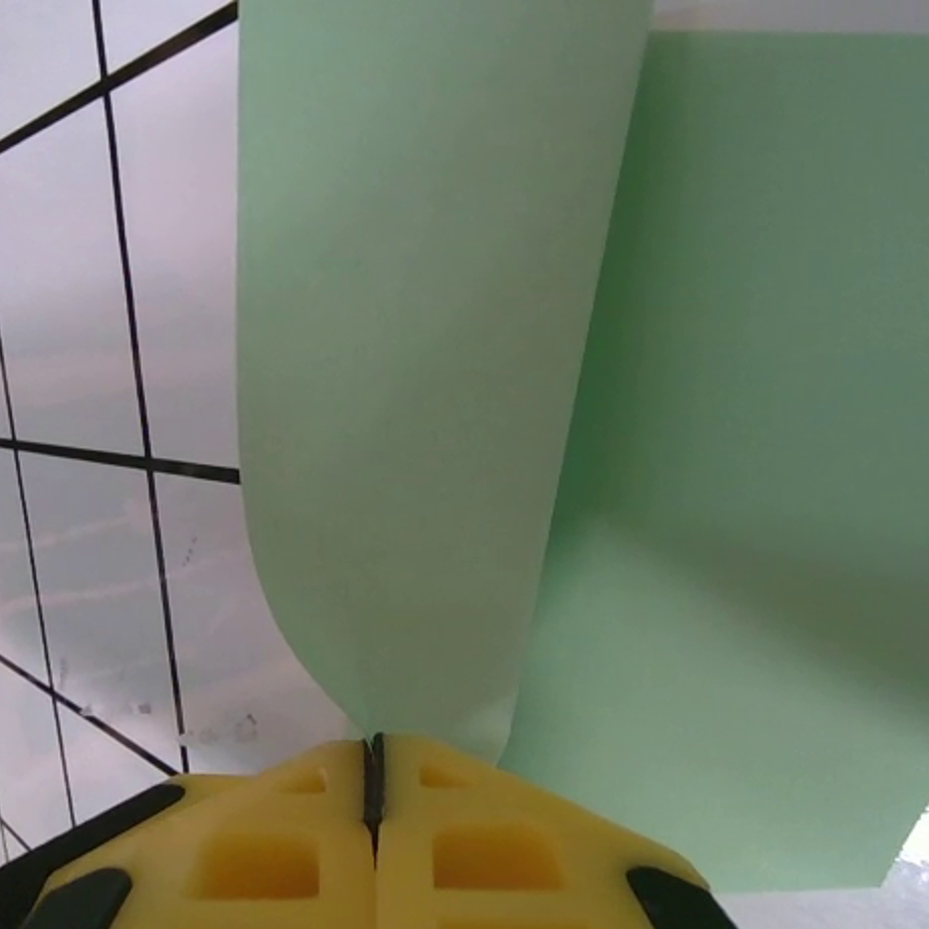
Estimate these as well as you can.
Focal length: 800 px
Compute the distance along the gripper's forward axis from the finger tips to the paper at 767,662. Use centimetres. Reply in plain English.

Along where the gripper points, the separation between its tips and the paper at 767,662 is 2.0 centimetres.

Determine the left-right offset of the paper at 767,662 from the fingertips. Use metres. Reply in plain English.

The left/right displacement of the paper at 767,662 relative to the tool tip is 0.055 metres right.

